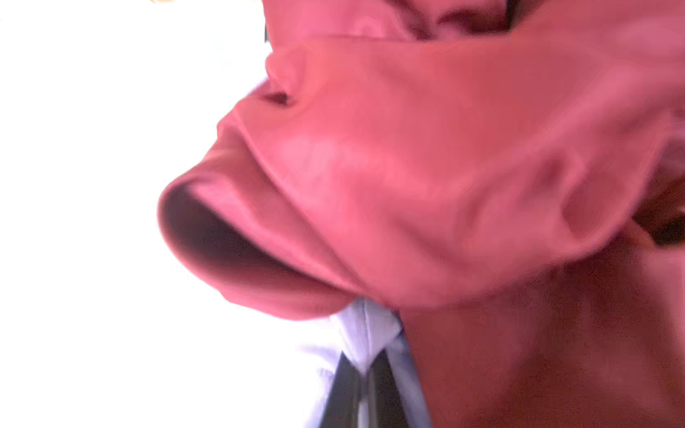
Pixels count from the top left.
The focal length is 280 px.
- distance camera to point (39,371) (centimetres): 26.5
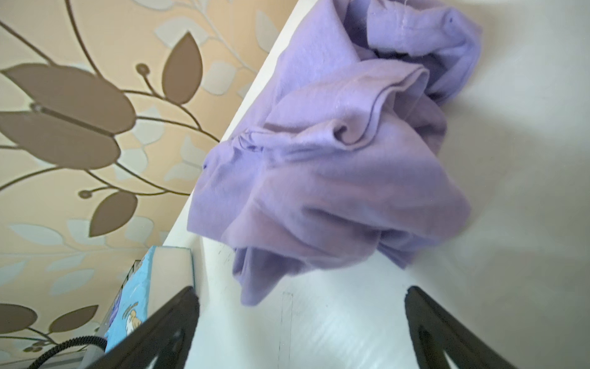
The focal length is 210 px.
- distance camera to point (407,163) (centimetres): 9.1
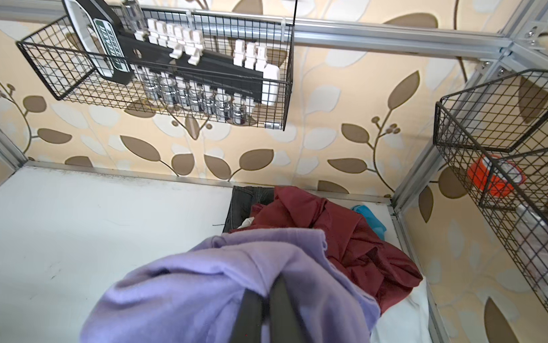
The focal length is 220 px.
- distance camera to point (417,41) (centimetres): 38.3
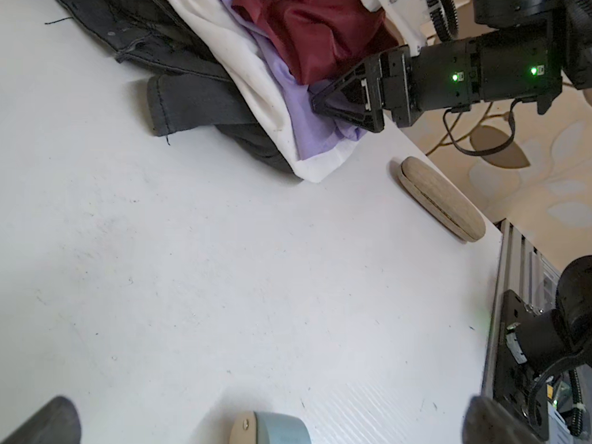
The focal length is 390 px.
- distance camera to point (210,399) (centimetres): 27.4
